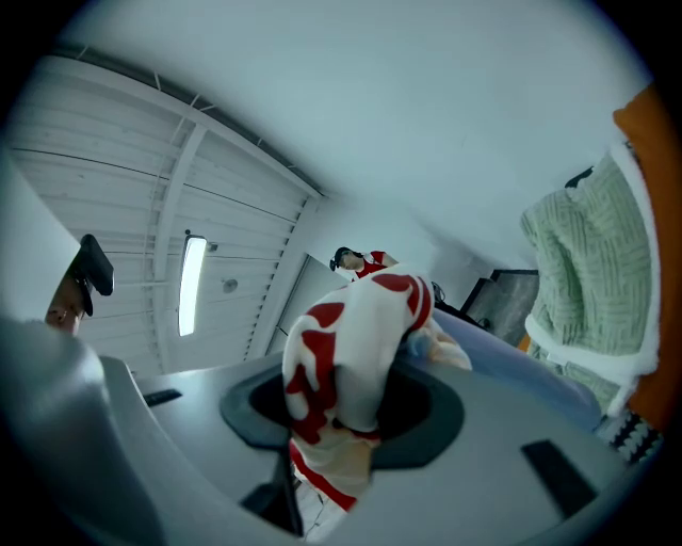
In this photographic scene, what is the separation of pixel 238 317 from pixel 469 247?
2934 millimetres

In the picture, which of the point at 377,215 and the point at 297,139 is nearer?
the point at 297,139

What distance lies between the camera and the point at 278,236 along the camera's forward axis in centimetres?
206.4

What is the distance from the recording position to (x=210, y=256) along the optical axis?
1.40m

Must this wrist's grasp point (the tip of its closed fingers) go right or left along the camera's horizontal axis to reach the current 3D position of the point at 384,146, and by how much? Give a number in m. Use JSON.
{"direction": "right", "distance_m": 0.215}

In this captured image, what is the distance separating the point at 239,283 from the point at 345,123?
79.63 inches

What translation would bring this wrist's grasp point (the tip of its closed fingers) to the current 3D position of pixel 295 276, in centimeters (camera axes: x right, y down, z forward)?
(-68.4, 4.1, 224.3)

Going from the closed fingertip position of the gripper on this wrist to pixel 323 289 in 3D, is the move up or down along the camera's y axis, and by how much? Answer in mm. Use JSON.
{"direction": "down", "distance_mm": 228}

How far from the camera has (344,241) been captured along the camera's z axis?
6.664 ft

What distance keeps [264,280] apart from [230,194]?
127.3 centimetres

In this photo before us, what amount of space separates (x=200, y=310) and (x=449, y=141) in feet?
8.20

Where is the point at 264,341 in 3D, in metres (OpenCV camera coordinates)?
(-1.304, 1.208, 2.439)

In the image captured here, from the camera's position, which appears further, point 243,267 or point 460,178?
point 243,267

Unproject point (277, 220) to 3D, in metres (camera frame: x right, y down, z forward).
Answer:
(-0.820, -0.642, 1.921)

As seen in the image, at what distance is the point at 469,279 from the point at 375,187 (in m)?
1.40

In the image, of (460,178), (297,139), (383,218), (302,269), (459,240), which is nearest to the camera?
(460,178)

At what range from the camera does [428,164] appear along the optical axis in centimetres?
62.2

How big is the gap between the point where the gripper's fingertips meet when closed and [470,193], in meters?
0.93

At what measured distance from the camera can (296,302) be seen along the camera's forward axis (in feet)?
8.29

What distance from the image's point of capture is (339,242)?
2.06 m

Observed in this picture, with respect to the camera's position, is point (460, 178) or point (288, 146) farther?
point (288, 146)

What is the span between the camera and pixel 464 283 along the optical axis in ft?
4.97

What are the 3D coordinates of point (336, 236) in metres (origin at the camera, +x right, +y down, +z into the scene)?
(-0.074, -0.447, 2.066)

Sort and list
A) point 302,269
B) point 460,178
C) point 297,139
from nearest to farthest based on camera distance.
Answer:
point 460,178, point 297,139, point 302,269

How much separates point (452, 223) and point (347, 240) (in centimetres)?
122.7

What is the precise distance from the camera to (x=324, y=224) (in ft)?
6.93

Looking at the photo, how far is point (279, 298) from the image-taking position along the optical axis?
7.648 feet
